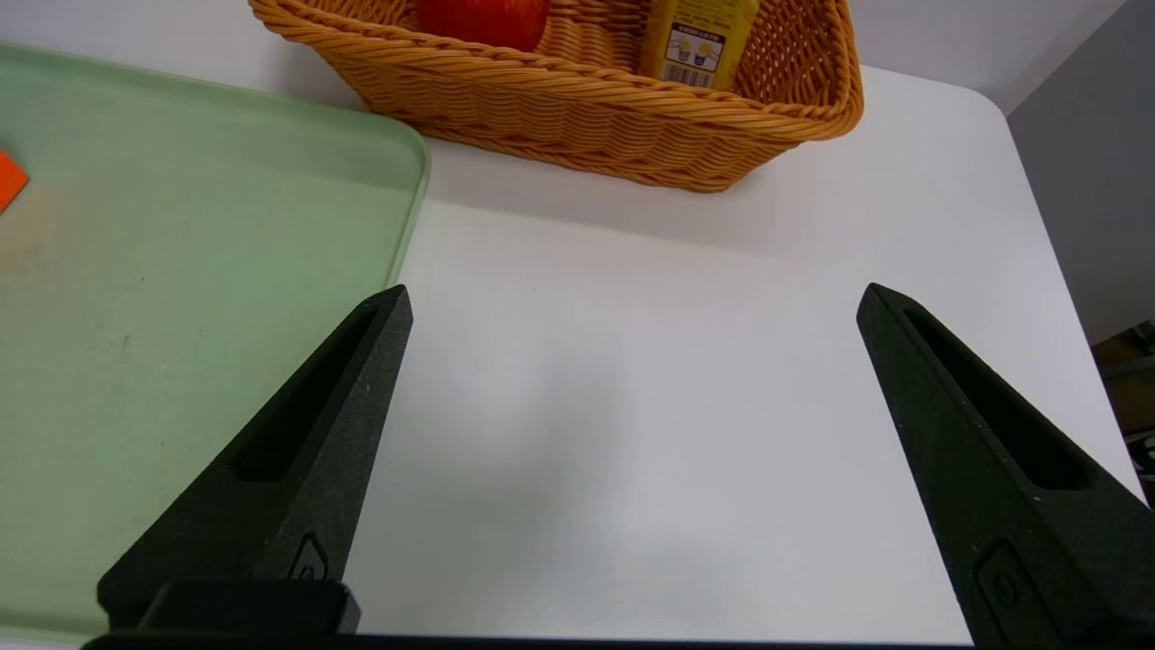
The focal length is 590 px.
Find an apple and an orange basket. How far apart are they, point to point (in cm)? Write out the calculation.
Apple: at (503, 28), depth ≈ 31.3 cm
Orange basket: at (555, 105), depth ≈ 29.1 cm
Offset across the image ≈ 5.8 cm
Depth offset = 31.3 - 29.1 = 2.2 cm
Total distance = √(offset across the image² + depth offset²) = √(5.8² + 2.2²) = 6.2 cm
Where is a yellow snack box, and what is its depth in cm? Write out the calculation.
Location: (696, 28)
Edge pixels: (647, 29), (745, 46)
Size in the image = √((745 - 647)² + (46 - 29)²) = 99 px
Actual size ≈ 5.8 cm
Distance from the camera = focal length × actual size / size in the image = 590 × 5.8 / 99 = 34.6 cm
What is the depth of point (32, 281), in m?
0.265
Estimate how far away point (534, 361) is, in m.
0.287
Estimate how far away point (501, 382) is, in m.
0.279
